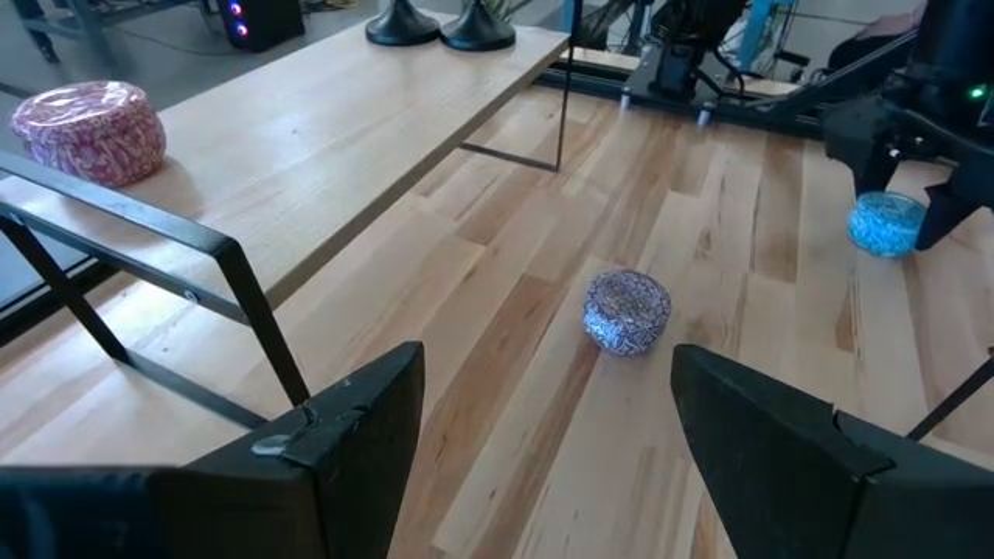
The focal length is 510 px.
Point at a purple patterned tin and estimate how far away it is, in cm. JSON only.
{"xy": [626, 308], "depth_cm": 36.3}
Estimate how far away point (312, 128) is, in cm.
32.4
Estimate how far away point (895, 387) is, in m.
0.366
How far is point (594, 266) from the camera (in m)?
0.458
